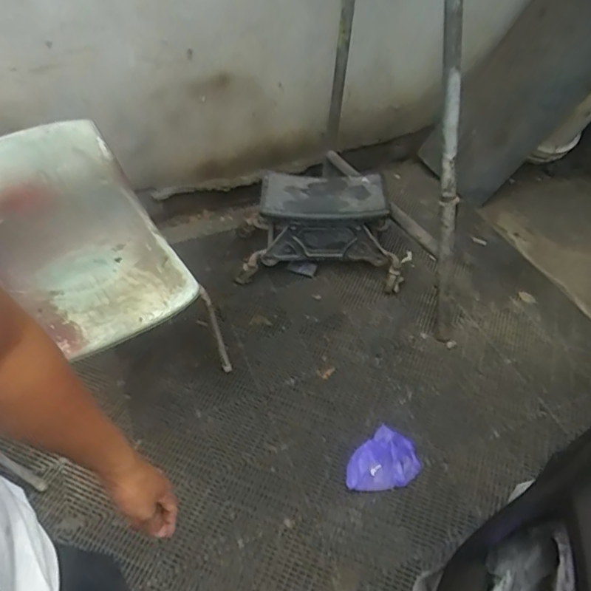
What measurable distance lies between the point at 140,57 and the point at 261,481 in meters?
1.456

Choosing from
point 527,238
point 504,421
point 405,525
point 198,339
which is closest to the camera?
point 405,525

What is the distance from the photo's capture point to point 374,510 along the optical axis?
1320 mm

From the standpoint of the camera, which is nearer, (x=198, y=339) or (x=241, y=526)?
(x=241, y=526)

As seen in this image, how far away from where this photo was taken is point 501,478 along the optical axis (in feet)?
4.467

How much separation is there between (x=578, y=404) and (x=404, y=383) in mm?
524

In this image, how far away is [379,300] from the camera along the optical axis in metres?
1.820

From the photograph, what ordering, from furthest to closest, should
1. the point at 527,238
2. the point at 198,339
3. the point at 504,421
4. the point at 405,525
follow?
the point at 527,238 → the point at 198,339 → the point at 504,421 → the point at 405,525

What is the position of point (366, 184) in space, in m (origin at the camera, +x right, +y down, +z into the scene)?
(0.240, -0.379, 1.699)

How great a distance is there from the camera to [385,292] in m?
1.824

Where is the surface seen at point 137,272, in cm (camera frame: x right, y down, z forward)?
(-43.7, -6.2, 138.2)

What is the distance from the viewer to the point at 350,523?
4.253 ft

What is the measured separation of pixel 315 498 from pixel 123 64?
153.4 centimetres

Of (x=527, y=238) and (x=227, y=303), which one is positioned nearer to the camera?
(x=227, y=303)

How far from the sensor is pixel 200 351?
5.486ft

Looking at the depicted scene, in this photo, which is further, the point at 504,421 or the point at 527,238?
the point at 527,238

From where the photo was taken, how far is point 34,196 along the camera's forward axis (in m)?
1.283

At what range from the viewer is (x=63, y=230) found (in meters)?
1.333

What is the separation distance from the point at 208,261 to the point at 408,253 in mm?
775

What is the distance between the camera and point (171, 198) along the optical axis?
2270mm

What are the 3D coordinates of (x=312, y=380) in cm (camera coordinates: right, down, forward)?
(5.4, 27.5, 160.6)

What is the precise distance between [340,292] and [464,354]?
1.566 ft

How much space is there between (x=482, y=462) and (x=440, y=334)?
437 mm
